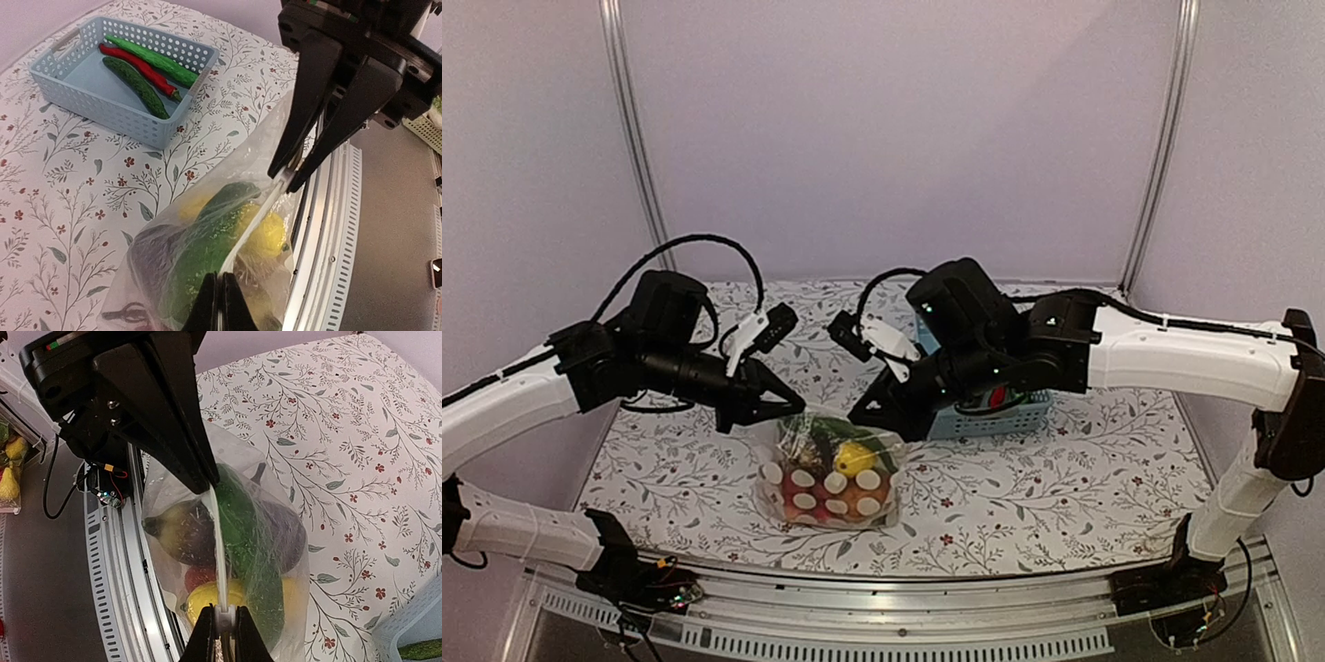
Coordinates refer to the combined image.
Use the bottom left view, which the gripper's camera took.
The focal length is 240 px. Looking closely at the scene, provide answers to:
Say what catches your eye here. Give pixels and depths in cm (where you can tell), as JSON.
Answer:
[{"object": "green cucumber", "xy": [242, 524], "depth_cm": 12.6}, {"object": "dark eggplant", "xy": [283, 531]}, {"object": "zipper", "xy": [220, 552]}]

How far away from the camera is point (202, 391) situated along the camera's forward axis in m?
0.484

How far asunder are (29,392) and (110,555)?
11.71 inches

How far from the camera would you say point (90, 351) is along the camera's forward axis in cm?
7.4

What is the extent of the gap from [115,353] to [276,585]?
0.141 meters

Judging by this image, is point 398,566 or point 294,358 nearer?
point 398,566

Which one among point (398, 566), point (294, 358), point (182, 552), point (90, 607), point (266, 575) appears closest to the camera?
point (266, 575)

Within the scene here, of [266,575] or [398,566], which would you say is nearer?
[266,575]

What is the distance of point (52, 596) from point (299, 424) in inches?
22.40

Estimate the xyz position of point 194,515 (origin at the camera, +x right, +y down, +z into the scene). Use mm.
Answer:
(-17, 12, 144)

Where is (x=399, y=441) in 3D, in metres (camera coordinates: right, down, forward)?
(0.324, -0.098, 0.336)

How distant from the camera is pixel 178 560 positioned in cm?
14.9

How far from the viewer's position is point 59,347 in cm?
6.8

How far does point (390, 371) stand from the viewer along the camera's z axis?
41.2 cm

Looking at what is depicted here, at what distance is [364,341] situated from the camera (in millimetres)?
477

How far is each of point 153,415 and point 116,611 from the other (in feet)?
1.106

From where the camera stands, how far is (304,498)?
0.334m

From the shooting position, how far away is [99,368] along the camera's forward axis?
7.5 cm
